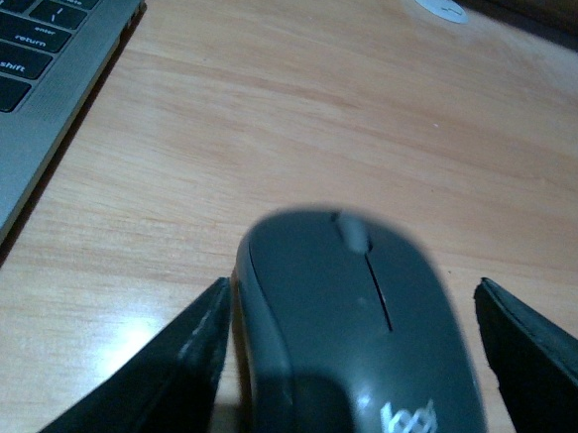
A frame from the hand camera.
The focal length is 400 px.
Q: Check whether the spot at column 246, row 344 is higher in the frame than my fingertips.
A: No
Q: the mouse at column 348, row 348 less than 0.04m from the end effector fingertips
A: Yes
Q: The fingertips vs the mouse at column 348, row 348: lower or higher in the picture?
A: Higher
